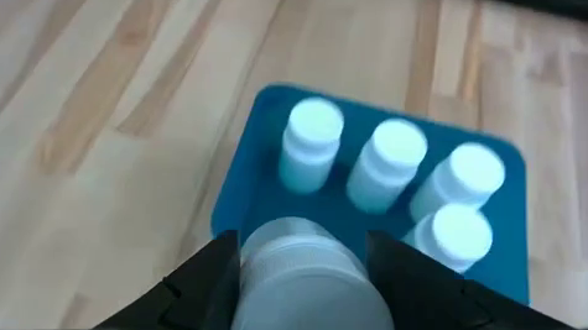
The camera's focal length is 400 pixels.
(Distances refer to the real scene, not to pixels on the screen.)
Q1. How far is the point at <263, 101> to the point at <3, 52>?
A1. It's about 26.4 centimetres.

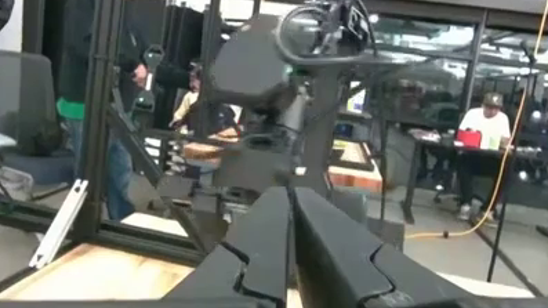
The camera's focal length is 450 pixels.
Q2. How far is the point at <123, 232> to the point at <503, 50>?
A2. It's about 419.0 centimetres.

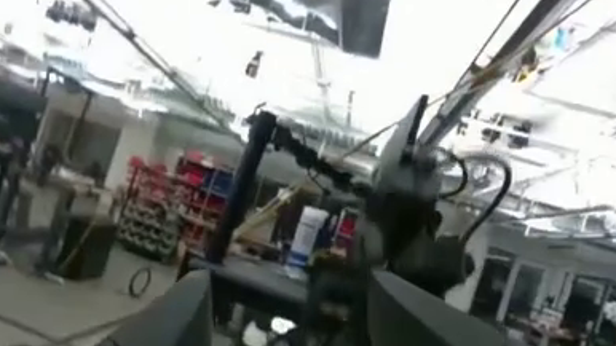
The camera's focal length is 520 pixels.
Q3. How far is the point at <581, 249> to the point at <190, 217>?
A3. It's about 329.3 centimetres.

